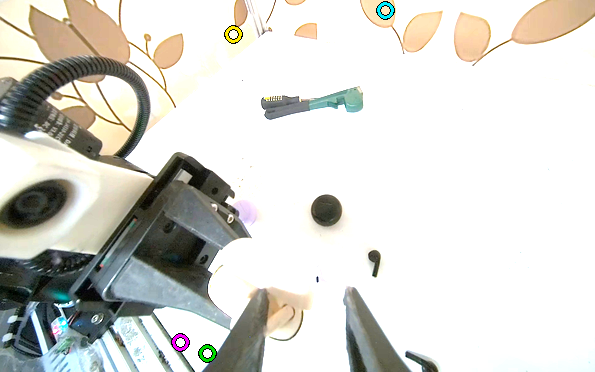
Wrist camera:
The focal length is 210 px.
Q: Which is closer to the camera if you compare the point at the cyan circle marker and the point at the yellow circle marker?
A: The point at the cyan circle marker.
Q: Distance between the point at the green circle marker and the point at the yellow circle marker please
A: 81.4 cm.
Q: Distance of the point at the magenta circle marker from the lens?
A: 29.9 cm.
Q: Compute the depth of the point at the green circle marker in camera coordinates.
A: 28.5 cm.
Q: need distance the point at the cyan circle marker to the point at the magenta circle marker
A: 73.9 cm.
